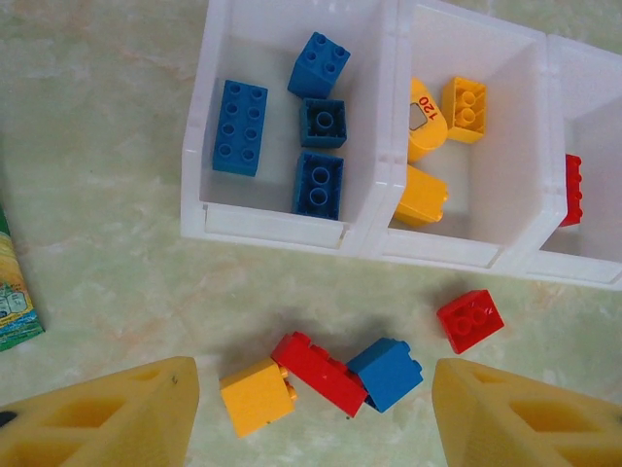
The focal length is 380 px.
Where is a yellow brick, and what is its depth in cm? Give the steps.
Pixel: (258, 396)
Opposite edges: (228, 410), (286, 382)
Apparent size = sqrt((286 - 228)**2 + (410 - 382)**2) = 64 px
Physical size ~ 3.9 cm
Depth = focal length * physical size / apparent size = 380 * 3.9 / 64 = 23.2 cm
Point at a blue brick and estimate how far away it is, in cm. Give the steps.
Pixel: (243, 107)
Opposite edges: (233, 172), (247, 85)
Apparent size = sqrt((247 - 233)**2 + (172 - 85)**2) = 88 px
Physical size ~ 6.6 cm
Depth = focal length * physical size / apparent size = 380 * 6.6 / 88 = 28.5 cm
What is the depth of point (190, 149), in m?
0.21
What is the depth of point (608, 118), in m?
0.34
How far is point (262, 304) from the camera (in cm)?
27.9
